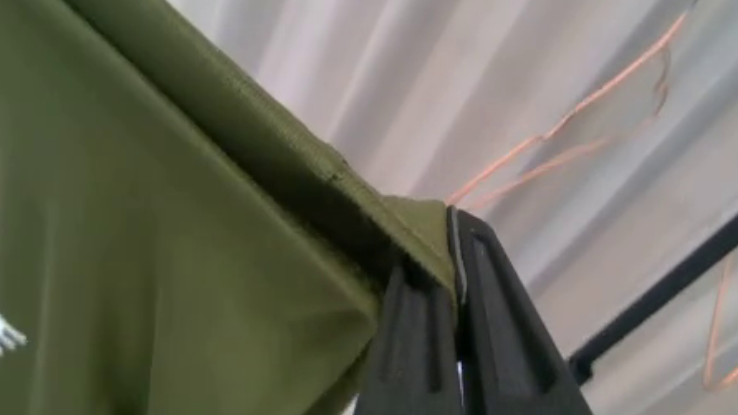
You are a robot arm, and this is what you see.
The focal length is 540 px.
Quick one: depth of the point at (586, 174) in cm? Number only.
110.3
Is the point at (588, 100) more distant from the camera than 50 cm? True or false?
true
How far away does the point at (378, 55) sit from the point where this was shot in cm? Number only.
124.7
What's the camera's distance to the point at (619, 63) in cm? Number only.
100.8
Let me know the depth of the point at (598, 63). Answer in cm. Number only.
102.4
Find the distance between the point at (725, 275) and the camera. Answer in cm. Number only.
103.5
